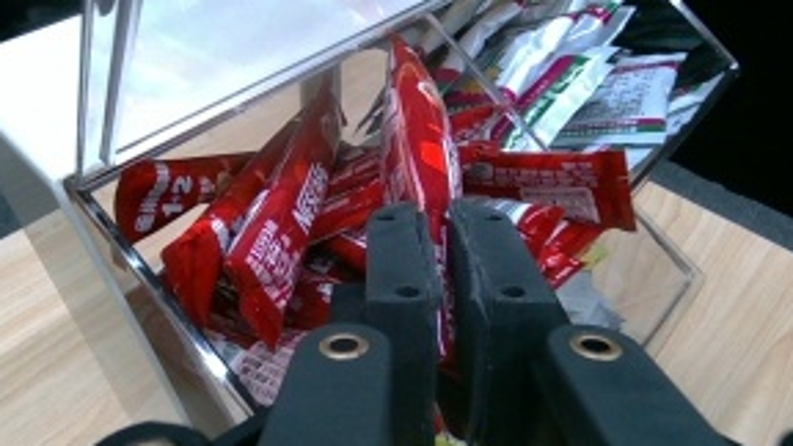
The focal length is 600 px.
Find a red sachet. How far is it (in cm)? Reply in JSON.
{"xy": [265, 251], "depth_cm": 14.0}
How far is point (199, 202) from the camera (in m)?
0.171
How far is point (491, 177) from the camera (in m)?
0.201
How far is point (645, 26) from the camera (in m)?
0.284
